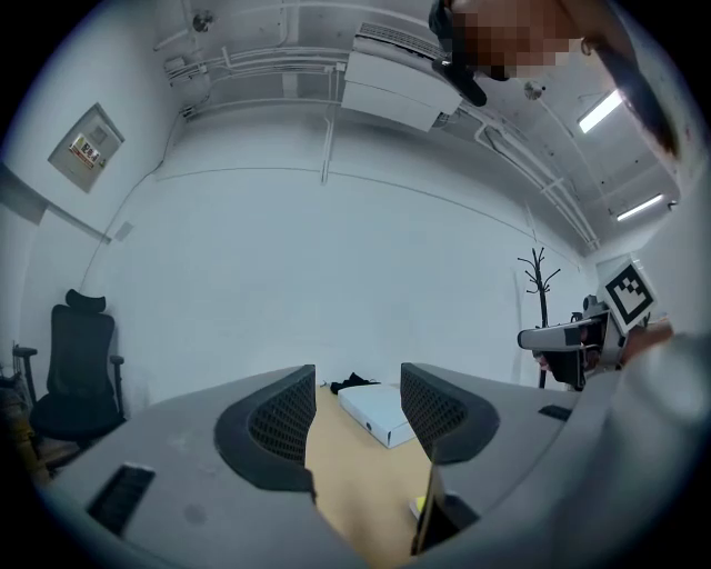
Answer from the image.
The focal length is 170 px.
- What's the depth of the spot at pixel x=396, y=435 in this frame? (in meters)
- 0.347 meters.
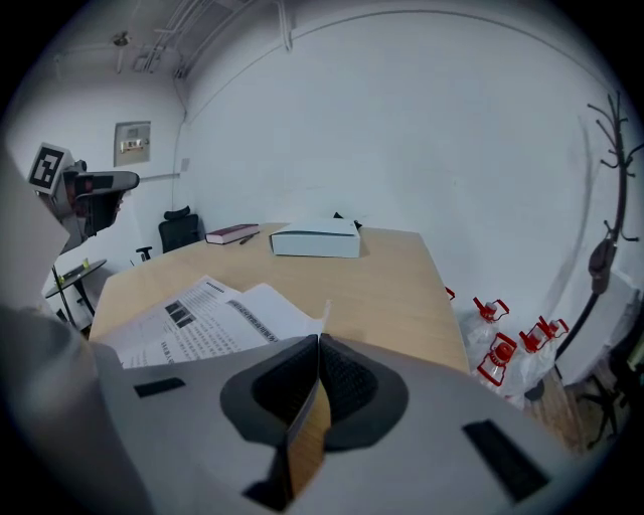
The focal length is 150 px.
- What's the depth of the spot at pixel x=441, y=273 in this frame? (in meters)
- 0.662 meters.
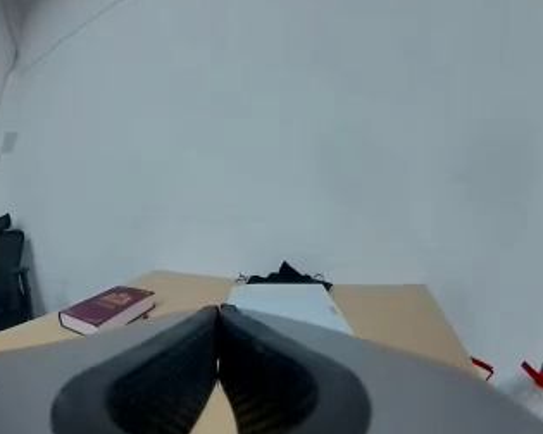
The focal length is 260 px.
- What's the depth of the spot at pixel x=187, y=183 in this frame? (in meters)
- 0.935 meters.
